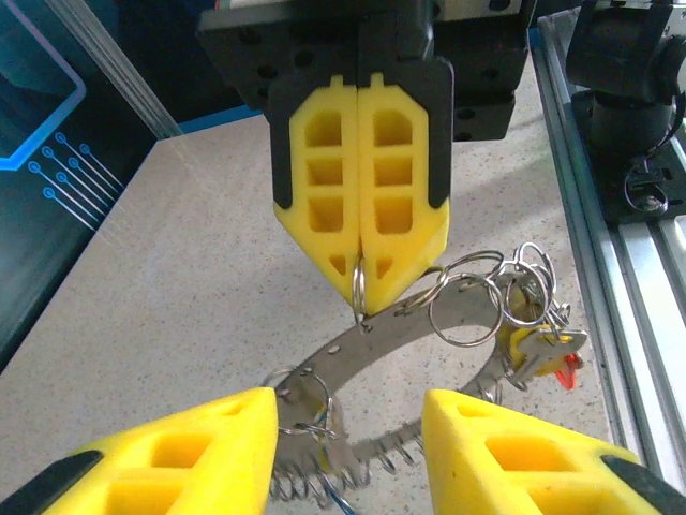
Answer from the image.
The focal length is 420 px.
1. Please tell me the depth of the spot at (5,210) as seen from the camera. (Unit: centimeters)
60 centimeters.
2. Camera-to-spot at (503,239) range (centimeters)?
40 centimeters.
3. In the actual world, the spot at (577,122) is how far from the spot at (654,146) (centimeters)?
10 centimeters.
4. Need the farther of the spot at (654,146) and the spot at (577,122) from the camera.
The spot at (577,122).
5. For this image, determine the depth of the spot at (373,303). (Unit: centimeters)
12 centimeters.
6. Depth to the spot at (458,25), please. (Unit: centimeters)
13 centimeters.
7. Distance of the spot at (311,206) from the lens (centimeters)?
12 centimeters.
